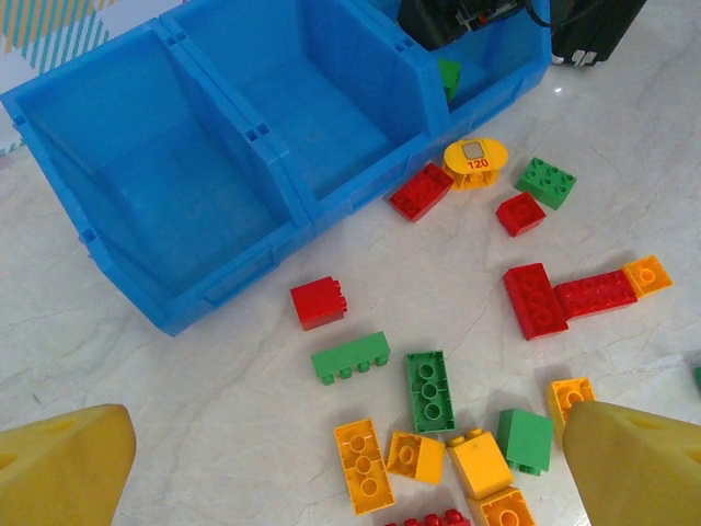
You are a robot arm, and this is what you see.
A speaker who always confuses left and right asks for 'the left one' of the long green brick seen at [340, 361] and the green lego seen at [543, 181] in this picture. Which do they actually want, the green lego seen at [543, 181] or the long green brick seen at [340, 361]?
The green lego

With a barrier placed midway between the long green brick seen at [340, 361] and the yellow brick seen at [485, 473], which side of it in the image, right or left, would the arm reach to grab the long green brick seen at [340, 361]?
Left

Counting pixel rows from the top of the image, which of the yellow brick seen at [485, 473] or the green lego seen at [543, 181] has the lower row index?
The green lego

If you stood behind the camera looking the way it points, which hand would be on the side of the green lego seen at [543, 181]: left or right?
Right

